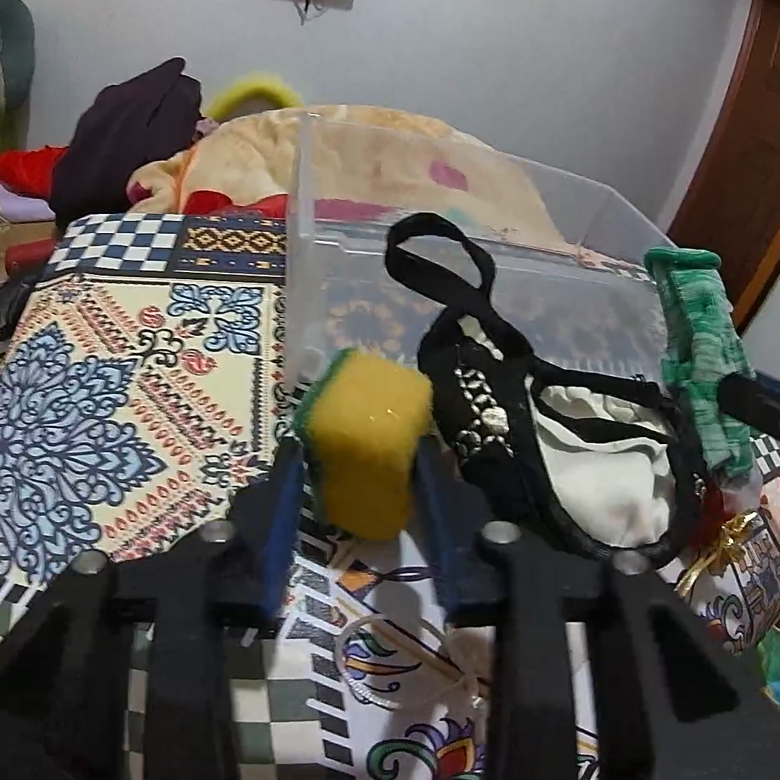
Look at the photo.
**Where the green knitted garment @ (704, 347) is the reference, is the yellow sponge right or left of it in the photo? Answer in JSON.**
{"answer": "left"}

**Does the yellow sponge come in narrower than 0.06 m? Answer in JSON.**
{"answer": true}

